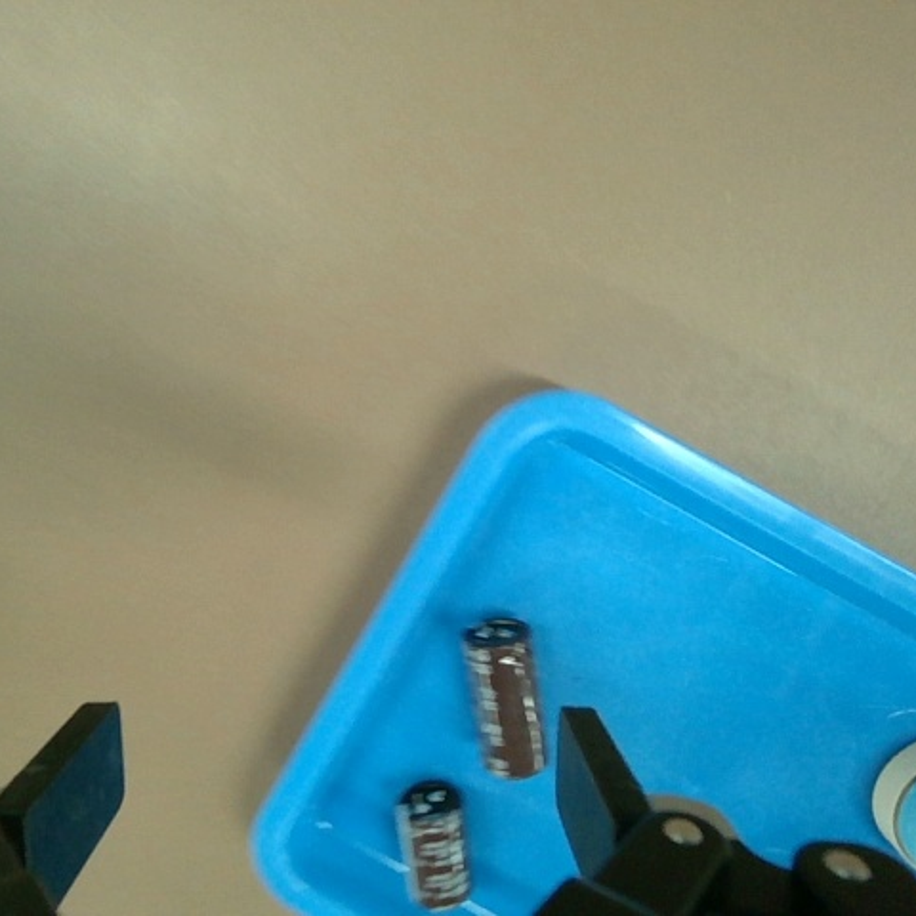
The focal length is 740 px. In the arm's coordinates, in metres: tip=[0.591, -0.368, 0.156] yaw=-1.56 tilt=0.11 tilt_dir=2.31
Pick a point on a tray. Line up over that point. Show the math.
Tray: pixel (758, 659)
Spot straight below the gripper: (393, 546)
Error right in the picture ≈ 0.156 m
Error up in the picture ≈ -0.050 m
Picture right, in the arm's axes = (cos(yaw), sin(yaw)) = (cos(-1.56), sin(-1.56)) = (0.011, -1.000)
Picture up, in the arm's axes = (-sin(yaw), cos(yaw)) = (1.000, 0.011)
Move = error right × picture right + error up × picture up = 0.156 × (0.011, -1.000) + (-0.050) × (1.000, 0.011) = (-0.048, -0.157) m
Target = tip + move = (0.591, -0.368) + (-0.048, -0.157) = (0.543, -0.525) m
Distance to move = √((-0.048)² + (-0.157)²) = 0.164 m
Lined up before moving (within 0.02 m)? 0.164 ≥ 0.02, so no
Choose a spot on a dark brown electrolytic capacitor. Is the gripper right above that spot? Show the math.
Dark brown electrolytic capacitor: pixel (504, 697)
Spot straight below the gripper: (393, 546)
Error right in the picture ≈ 0.046 m
Error up in the picture ≈ -0.055 m
Picture right, in the arm's axes = (cos(yaw), sin(yaw)) = (cos(-1.56), sin(-1.56)) = (0.011, -1.000)
Picture up, in the arm's axes = (-sin(yaw), cos(yaw)) = (1.000, 0.011)
Move = error right × picture right + error up × picture up = 0.046 × (0.011, -1.000) + (-0.055) × (1.000, 0.011) = (-0.054, -0.047) m
Target = tip + move = (0.591, -0.368) + (-0.054, -0.047) = (0.537, -0.415) m
Distance to move = √((-0.054)² + (-0.047)²) = 0.072 m
Lined up (within 0.02 m)? 0.072 ≥ 0.02, so no
